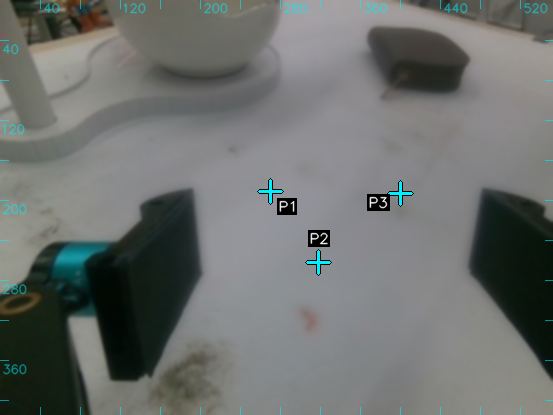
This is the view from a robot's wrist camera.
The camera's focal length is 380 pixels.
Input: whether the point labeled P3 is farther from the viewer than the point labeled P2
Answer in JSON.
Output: {"estimate": true}
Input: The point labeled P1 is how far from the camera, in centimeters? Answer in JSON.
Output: {"estimate_cm": 23.1}
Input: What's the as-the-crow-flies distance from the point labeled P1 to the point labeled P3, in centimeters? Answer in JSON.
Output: {"estimate_cm": 8.3}
